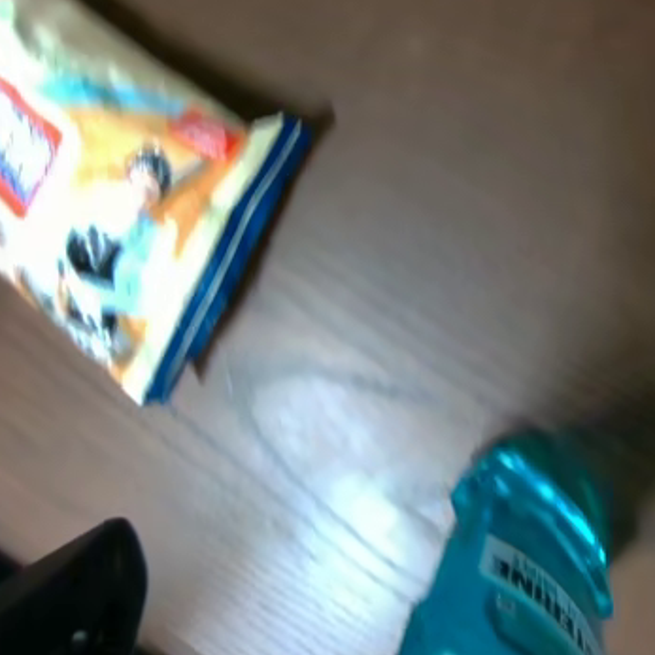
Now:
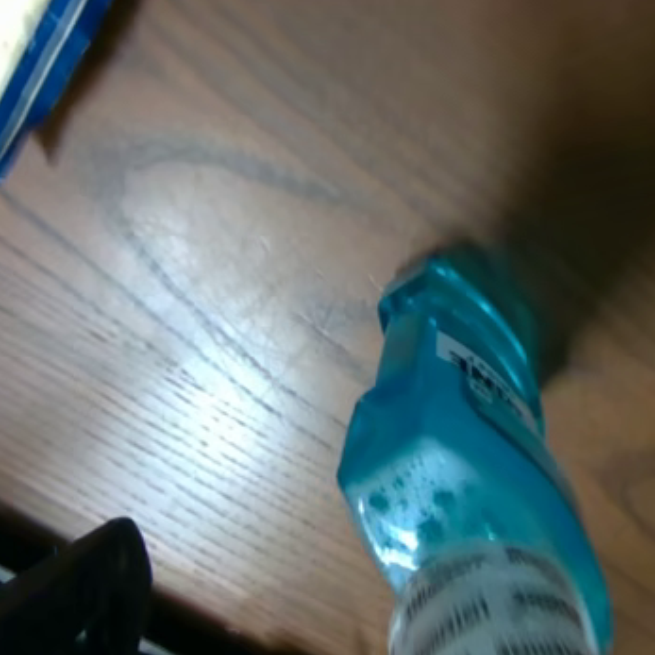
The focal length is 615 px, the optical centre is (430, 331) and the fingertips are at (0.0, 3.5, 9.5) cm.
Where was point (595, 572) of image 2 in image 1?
out of view
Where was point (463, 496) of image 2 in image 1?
out of view
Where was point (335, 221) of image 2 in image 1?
[416, 416]
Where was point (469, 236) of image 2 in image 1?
[532, 423]
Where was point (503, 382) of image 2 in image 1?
[547, 577]
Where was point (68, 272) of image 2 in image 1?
[214, 466]
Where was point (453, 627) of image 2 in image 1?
out of view
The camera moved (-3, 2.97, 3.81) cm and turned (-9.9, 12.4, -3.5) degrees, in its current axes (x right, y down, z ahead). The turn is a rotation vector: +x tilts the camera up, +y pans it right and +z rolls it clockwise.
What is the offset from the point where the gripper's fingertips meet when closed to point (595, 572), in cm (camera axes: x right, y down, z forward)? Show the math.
Match in image 1: out of view, so can't triangulate
Estimated depth ≈ 12.0 cm
Right of the camera = (x - centre x) · depth / focal length = (595 - 430) · 12.0 / 615 = 3.2 cm
Down from the camera = (y - centre y) · depth / focal length = (572 - 331) · 12.0 / 615 = 4.7 cm
From the fingertips = (right, down, depth) - fingertips = (3.2, 4.7, 12.0) - (0.0, 3.5, 9.5) = (3.2, 1.2, 2.5) cm
Between the fingers? no
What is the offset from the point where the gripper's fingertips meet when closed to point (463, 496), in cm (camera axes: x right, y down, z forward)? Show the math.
Match in image 1: out of view, so can't triangulate
Estimated depth ≈ 10.9 cm
Right of the camera = (x - centre x) · depth / focal length = (463 - 430) · 10.9 / 615 = 0.6 cm
Down from the camera = (y - centre y) · depth / focal length = (496 - 331) · 10.9 / 615 = 2.9 cm
From the fingertips = (right, down, depth) - fingertips = (0.6, 2.9, 10.9) - (0.0, 3.5, 9.5) = (0.6, -0.6, 1.4) cm
Between the fingers? no
